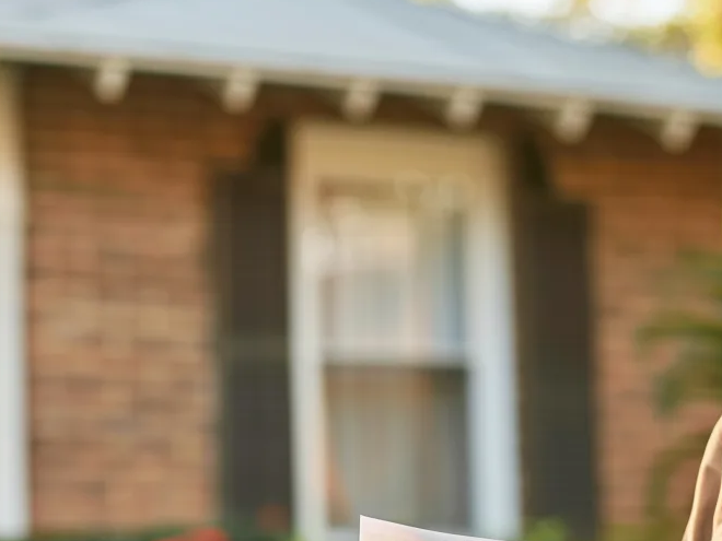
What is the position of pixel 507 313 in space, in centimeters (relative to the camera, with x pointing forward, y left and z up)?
(1014, -71, -21)

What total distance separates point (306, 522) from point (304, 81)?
2.04 metres

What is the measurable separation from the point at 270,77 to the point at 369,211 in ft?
4.09

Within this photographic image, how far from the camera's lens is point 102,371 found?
9.19m

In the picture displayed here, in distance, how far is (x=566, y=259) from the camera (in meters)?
10.2

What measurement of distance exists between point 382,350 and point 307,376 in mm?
422

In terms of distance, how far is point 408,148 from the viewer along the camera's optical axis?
1010 cm

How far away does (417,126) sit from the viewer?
10063 mm

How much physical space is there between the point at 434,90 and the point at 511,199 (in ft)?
3.26

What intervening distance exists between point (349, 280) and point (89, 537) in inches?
82.0

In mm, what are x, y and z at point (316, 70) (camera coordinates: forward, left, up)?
(9062, 191, 864)

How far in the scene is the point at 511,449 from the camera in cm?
1008

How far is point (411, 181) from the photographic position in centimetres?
1015

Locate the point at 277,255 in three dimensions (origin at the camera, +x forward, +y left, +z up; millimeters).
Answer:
(9611, 382, 70)

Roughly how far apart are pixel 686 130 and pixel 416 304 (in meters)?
1.57

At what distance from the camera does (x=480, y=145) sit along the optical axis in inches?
402

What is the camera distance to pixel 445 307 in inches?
400

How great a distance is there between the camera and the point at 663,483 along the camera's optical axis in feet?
29.0
